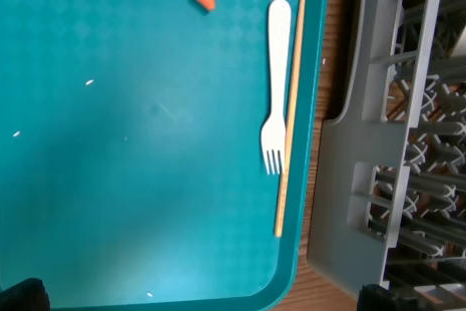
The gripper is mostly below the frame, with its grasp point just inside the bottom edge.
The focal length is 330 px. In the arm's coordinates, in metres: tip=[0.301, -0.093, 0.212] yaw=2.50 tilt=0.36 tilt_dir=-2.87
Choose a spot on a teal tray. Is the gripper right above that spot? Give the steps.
Teal tray: at (120, 190)
Spot straight below the gripper: (149, 178)
Gap right in the picture ≈ -0.026 m
Gap up in the picture ≈ -0.011 m
Picture right, in the arm's axes = (cos(yaw), sin(yaw)) = (cos(2.50), sin(2.50)) = (-0.801, 0.598)
Picture up, in the arm's axes = (-sin(yaw), cos(yaw)) = (-0.598, -0.801)
Move = gap right · picture right + gap up · picture up = -0.026 · (-0.801, 0.598) + (-0.011) · (-0.598, -0.801) = (0.027, -0.007) m
Goal = tip + move = (0.301, -0.093) + (0.027, -0.007) = (0.328, -0.100) m
Distance to move = √(0.027² + (-0.007)²) = 0.028 m
Lined up (within 0.02 m)? 0.028 ≥ 0.02, so no
